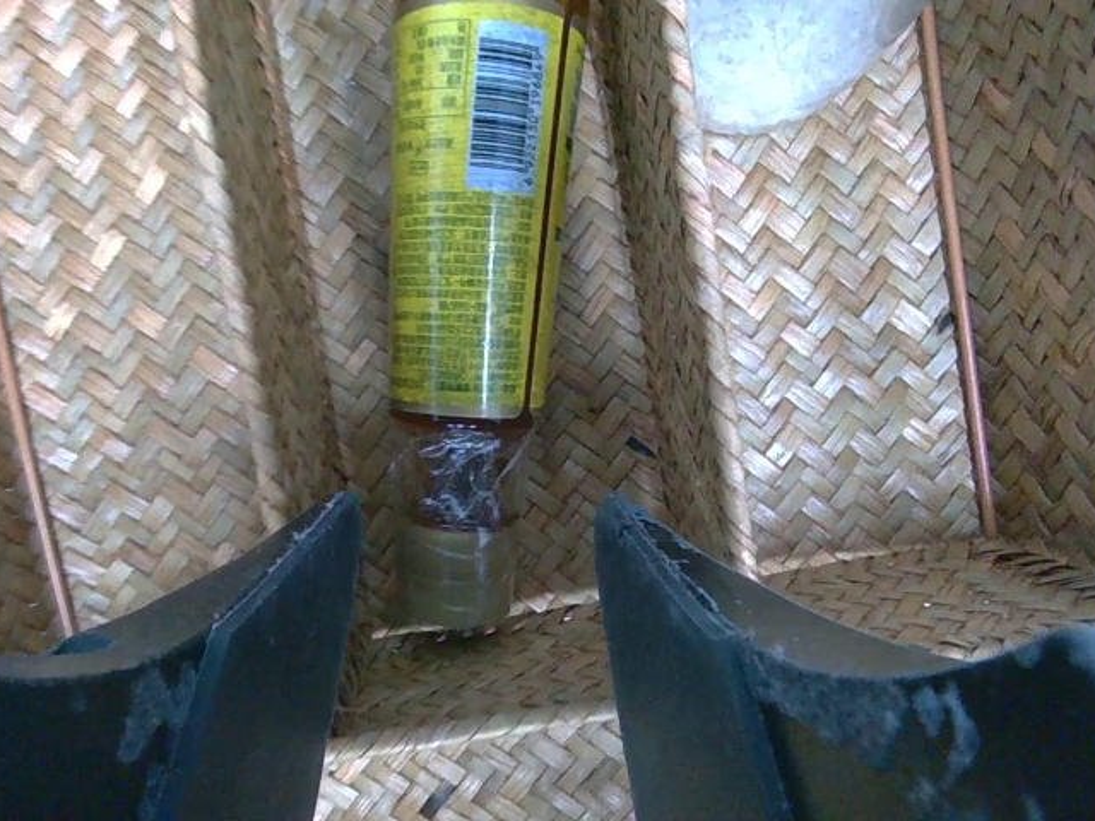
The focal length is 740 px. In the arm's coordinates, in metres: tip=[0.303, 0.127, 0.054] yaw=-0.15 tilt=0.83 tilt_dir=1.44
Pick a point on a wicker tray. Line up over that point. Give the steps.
Wicker tray: at (755, 363)
Where the gripper would land: (476, 495)
Error right in the image ~ 0.073 m
Error up in the image ~ 0.030 m
Image right, in the arm's axes = (cos(yaw), sin(yaw)) = (cos(-0.15), sin(-0.15)) = (0.989, -0.149)
Image up, in the arm's axes = (-sin(yaw), cos(yaw)) = (0.149, 0.989)
Move = error right * image right + error up * image up = 0.073 * (0.989, -0.149) + 0.030 * (0.149, 0.989) = (0.077, 0.019) m
New position = tip + move = (0.303, 0.127) + (0.077, 0.019) = (0.380, 0.146) m
Length of the move = sqrt(0.077**2 + 0.019**2) = 0.079 m
Lined up already (within 0.02 m)? 0.079 >= 0.02, so no
